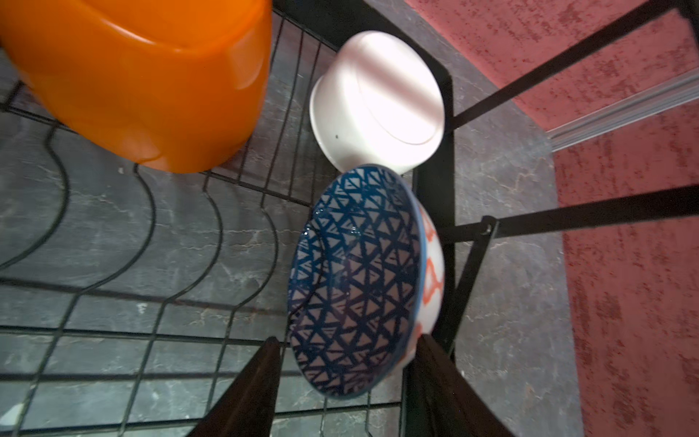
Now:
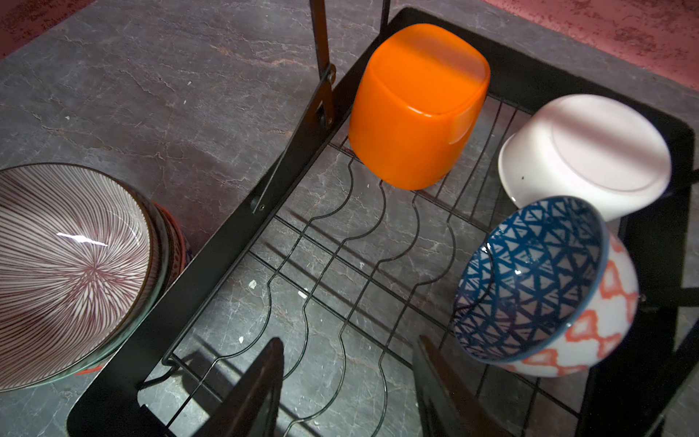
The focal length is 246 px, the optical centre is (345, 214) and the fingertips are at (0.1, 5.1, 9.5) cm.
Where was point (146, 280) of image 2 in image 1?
out of view
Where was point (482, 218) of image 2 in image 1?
[304, 184]
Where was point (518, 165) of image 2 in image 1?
[330, 120]
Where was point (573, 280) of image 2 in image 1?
[392, 244]
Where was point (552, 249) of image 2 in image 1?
[371, 214]
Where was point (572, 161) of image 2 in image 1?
[377, 115]
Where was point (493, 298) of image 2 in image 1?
[327, 277]
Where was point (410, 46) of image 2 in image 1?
out of view
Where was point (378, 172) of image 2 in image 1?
[122, 149]
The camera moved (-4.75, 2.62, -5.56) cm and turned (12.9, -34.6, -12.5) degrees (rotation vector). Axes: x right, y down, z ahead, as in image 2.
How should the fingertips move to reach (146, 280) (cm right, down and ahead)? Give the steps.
In image 1: out of view, so can't triangulate
Estimated depth ~ 14.1 cm
Right of the camera ~ -11.4 cm
Down from the camera ~ 3.6 cm
From the fingertips = (right, down, depth) - fingertips = (-11.4, 3.6, 14.1) - (0.1, 5.1, 9.5) = (-11.5, -1.5, 4.6) cm
Between the fingers? no
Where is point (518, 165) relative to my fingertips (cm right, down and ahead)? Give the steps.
In image 1: (330, 120)
Lens distortion: small, but non-square pixels can throw off triangulation
Estimated depth ~ 21.5 cm
Right of the camera ~ 15.2 cm
Down from the camera ~ -3.9 cm
From the fingertips = (right, down, depth) - fingertips = (15.2, -3.9, 21.5) - (0.1, 5.1, 9.5) = (15.1, -9.0, 12.0) cm
Between the fingers? no
